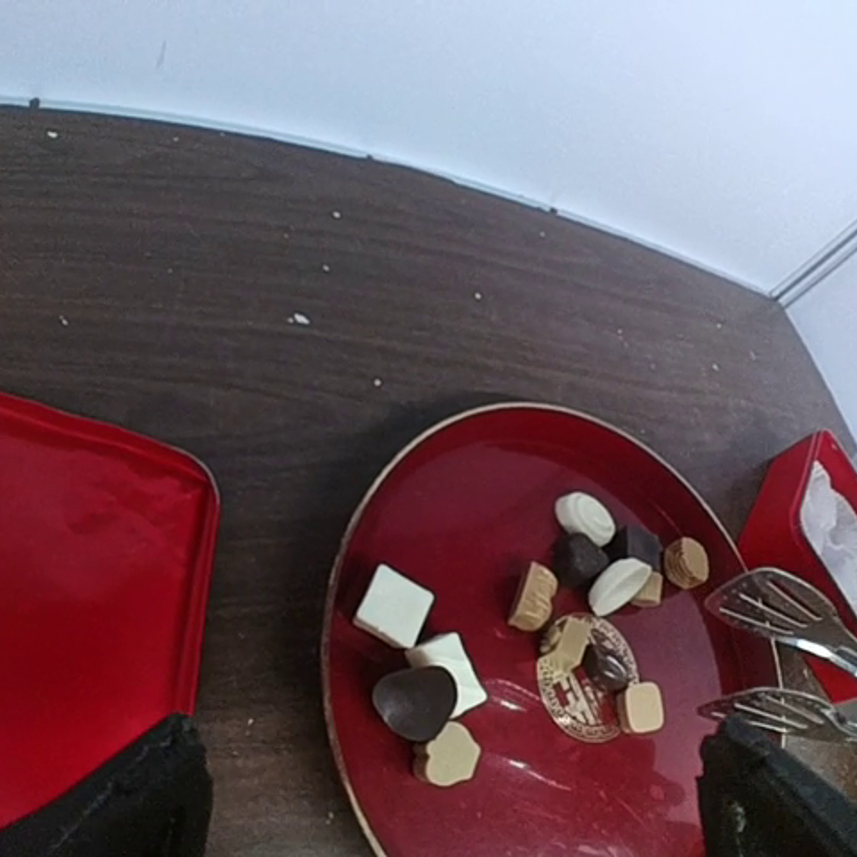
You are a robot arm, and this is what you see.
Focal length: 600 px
After rotating the image 360 degrees, is the tan chocolate @ 531,611 on the left or right of the red lid @ 38,540?
right
Which way, left or right in the camera view, would the red lid @ 38,540 need to slide to close the horizontal gap with the tan chocolate @ 531,611?
right
